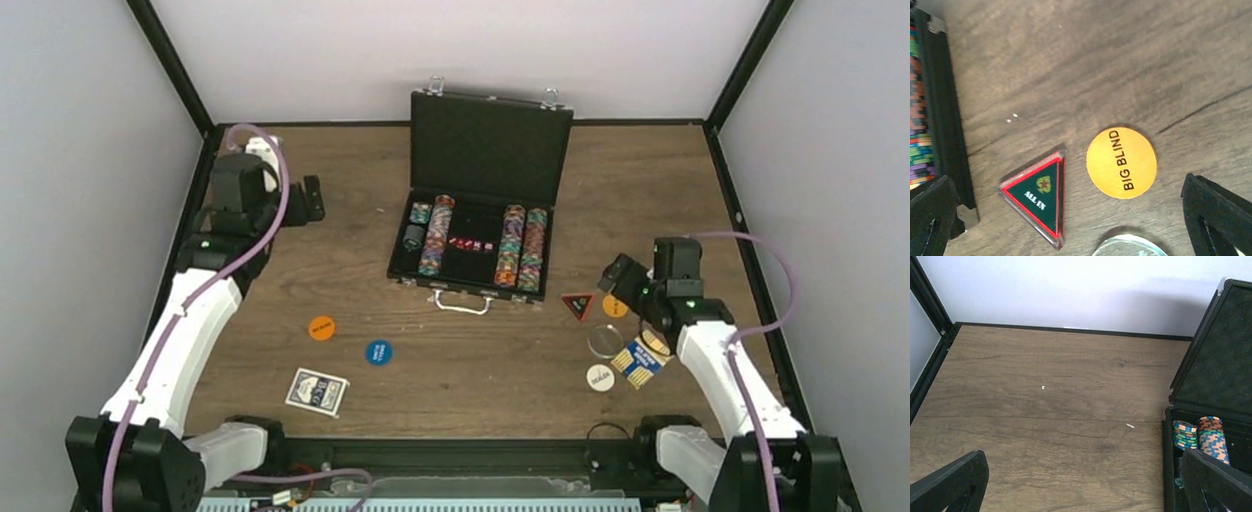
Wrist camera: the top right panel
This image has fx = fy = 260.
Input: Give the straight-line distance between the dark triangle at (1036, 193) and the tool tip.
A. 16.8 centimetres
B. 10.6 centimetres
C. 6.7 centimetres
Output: B.
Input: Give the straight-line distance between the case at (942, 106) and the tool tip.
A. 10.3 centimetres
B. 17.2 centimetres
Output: B.
